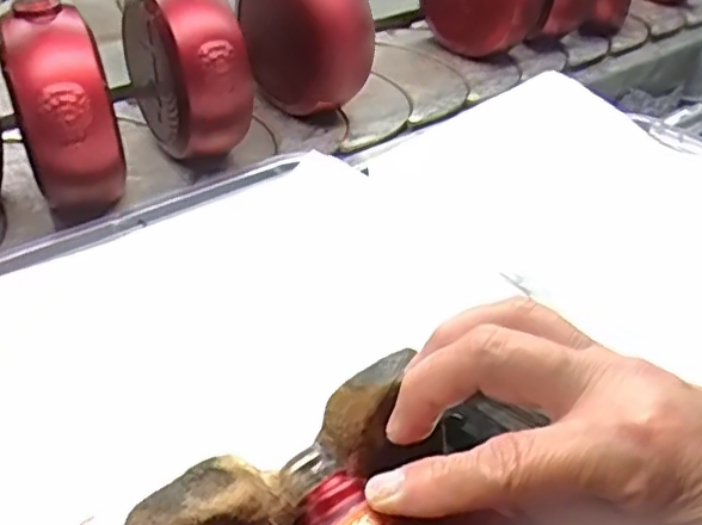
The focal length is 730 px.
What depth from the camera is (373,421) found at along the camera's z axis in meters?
0.265

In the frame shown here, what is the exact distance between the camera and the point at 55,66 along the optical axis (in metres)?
0.472

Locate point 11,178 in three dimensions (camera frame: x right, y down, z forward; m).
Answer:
(-0.268, -0.066, 0.583)

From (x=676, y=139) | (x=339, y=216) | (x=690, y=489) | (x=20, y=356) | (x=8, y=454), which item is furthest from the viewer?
(x=676, y=139)

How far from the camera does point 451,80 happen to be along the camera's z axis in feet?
2.445

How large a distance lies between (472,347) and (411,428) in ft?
0.123

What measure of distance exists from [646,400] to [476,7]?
2.100ft

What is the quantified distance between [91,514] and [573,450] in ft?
0.715

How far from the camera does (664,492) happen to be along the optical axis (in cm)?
20.0

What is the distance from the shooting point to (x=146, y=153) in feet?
2.060

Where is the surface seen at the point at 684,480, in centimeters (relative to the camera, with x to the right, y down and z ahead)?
(9.2, 6.0, 20.0)

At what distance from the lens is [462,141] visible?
0.716m

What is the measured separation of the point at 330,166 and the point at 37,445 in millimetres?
286

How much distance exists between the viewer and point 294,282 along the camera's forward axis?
1.861 ft

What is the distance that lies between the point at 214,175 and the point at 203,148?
0.076 feet

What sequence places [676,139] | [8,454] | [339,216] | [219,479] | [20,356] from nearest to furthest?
1. [219,479]
2. [8,454]
3. [20,356]
4. [339,216]
5. [676,139]

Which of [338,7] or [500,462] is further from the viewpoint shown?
[338,7]

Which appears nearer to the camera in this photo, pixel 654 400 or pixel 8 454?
pixel 654 400

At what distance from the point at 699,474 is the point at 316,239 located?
39.4 centimetres

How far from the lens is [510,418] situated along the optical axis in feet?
0.759

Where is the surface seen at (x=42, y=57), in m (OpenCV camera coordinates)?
(-0.197, -0.131, 0.473)

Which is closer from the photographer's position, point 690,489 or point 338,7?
point 690,489

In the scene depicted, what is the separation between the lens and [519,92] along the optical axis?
29.62 inches
